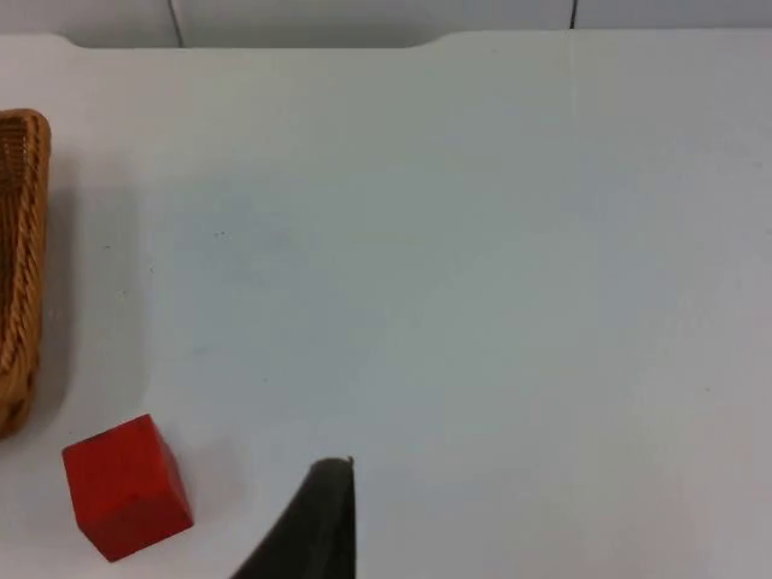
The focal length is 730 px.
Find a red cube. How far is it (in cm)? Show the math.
Pixel: (129, 503)
Opposite edges: (101, 434), (148, 546)
Size in the image = sqrt((148 - 101)^2 + (546 - 434)^2) = 121 px
True size ≈ 6.8 cm
Distance = focal length * true size / size in the image = 730 * 6.8 / 121 = 41.0 cm
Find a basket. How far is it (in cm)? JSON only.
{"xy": [25, 133], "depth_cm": 57.7}
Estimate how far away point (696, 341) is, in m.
0.478
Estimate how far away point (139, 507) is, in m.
0.385
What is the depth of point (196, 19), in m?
0.761
